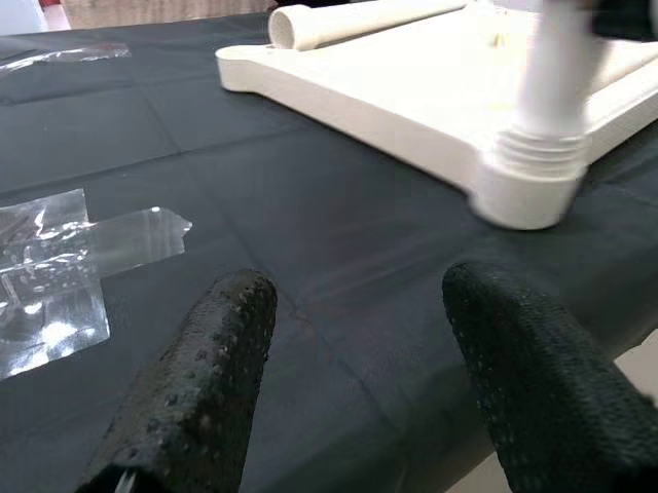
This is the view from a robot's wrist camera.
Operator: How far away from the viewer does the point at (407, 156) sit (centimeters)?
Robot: 31.8 centimeters
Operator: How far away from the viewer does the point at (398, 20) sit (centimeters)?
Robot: 50.3 centimeters
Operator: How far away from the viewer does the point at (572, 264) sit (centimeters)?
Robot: 23.2 centimeters
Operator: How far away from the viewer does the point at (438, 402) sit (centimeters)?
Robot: 16.4 centimeters
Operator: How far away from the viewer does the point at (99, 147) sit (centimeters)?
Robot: 32.0 centimeters
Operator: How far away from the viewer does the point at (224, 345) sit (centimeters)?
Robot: 6.7 centimeters
